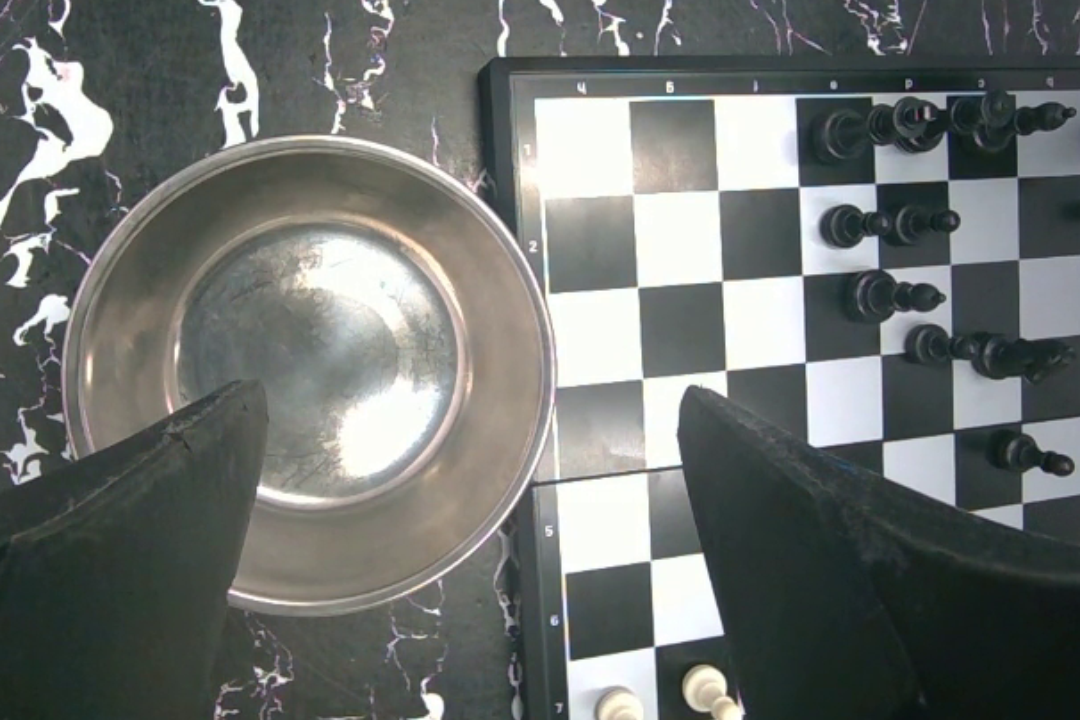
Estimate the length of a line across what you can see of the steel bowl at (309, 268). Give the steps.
True size ~ 13.8 cm
Edge pixels: (144, 200), (493, 532)
Apparent size = sqrt((493 - 144)**2 + (532 - 200)**2) = 482 px
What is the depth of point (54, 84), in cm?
23.9
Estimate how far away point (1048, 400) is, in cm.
30.3
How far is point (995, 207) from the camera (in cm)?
29.2
